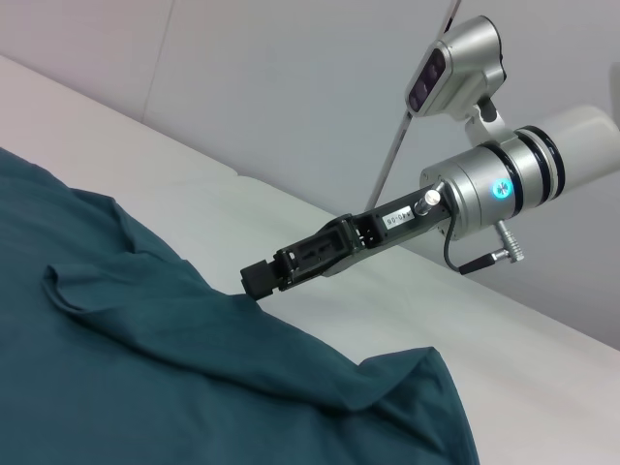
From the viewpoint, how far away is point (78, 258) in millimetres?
428

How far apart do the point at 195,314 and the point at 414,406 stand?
0.504 ft

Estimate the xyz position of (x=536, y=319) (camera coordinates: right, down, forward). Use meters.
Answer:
(0.268, 0.095, 0.687)

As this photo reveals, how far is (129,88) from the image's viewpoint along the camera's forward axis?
90.2 centimetres

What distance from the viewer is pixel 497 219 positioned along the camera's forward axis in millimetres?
415

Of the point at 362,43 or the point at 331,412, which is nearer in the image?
the point at 331,412

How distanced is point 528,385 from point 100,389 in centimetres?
35.9

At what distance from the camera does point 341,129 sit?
2.559 ft

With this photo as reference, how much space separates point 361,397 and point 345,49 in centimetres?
51.9

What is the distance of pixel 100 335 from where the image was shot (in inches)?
13.78

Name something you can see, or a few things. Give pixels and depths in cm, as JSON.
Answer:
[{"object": "shirt", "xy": [146, 368], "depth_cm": 33.5}]

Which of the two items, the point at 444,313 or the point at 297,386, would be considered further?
the point at 444,313

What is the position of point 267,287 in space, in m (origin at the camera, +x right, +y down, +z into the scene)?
(-0.024, 0.034, 0.400)

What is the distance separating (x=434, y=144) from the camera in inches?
28.95

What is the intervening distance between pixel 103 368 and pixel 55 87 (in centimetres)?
70.7

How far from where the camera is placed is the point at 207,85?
0.847 meters

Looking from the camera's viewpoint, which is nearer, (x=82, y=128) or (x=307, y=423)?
(x=307, y=423)

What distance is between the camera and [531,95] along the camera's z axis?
679mm
